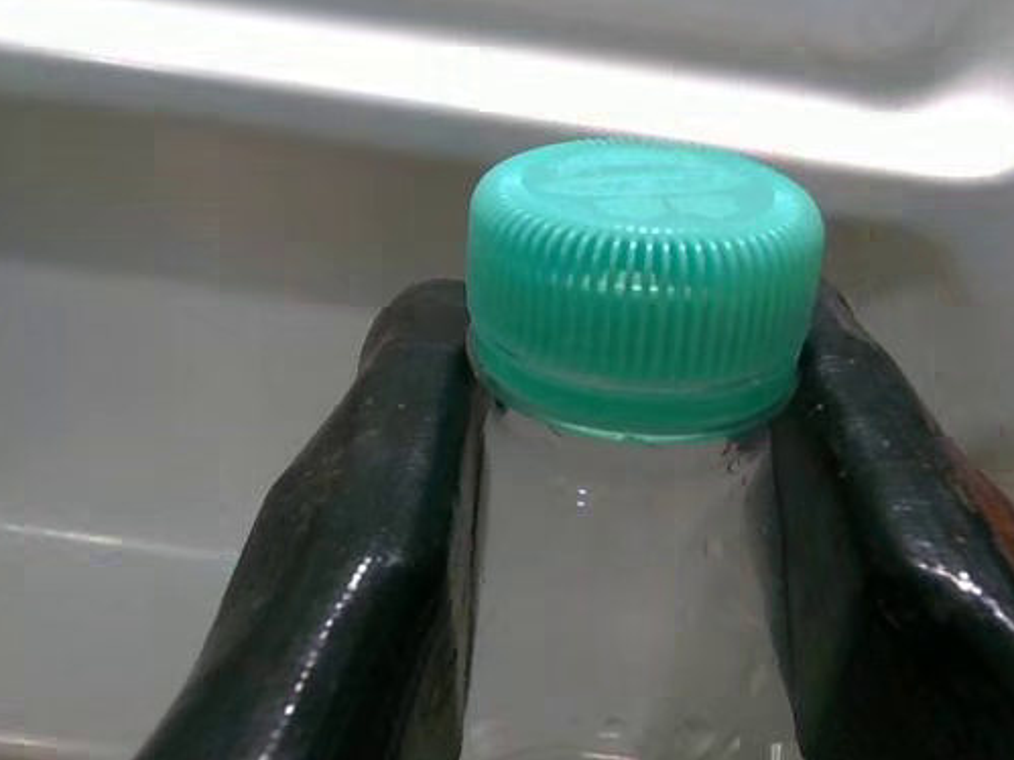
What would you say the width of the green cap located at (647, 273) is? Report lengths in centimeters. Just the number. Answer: 3.1
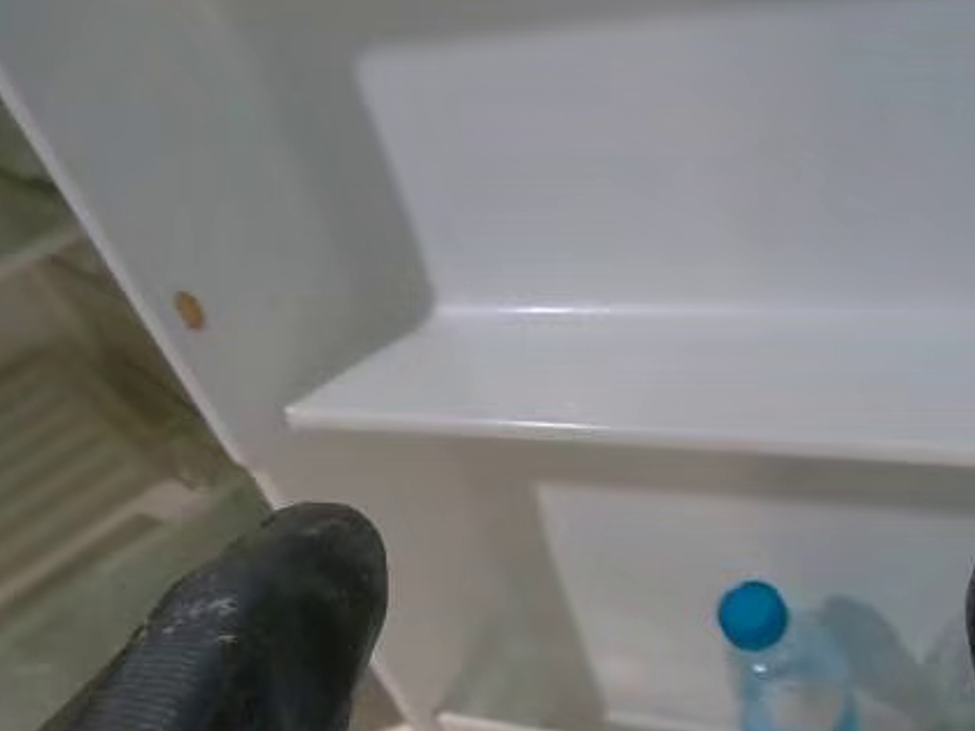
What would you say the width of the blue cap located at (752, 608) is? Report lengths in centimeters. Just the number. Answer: 2.9
